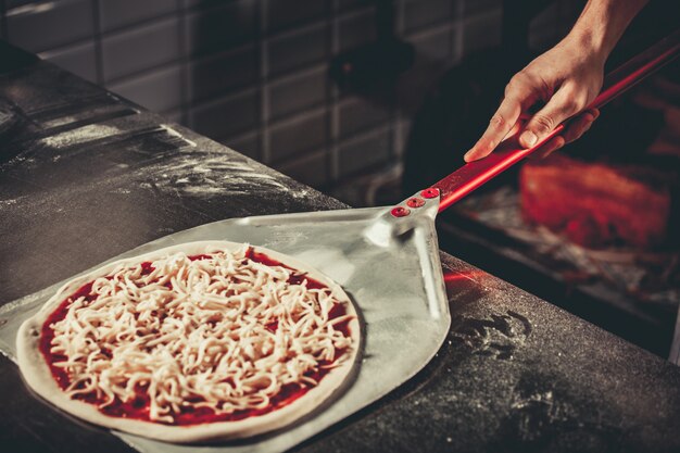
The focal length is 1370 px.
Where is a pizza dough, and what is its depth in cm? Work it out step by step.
Position in the image: (193, 342)
Edges: (17, 352), (360, 336)
Span in the image = √((360 − 17)² + (352 − 336)²) = 343 px
Physical span ≈ 30.0 cm
Distance = focal length × physical span / span in the image = 1370 × 30.0 / 343 = 119.8 cm
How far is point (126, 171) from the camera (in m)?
1.50
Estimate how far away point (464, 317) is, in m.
1.26
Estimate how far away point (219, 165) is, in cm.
152.0
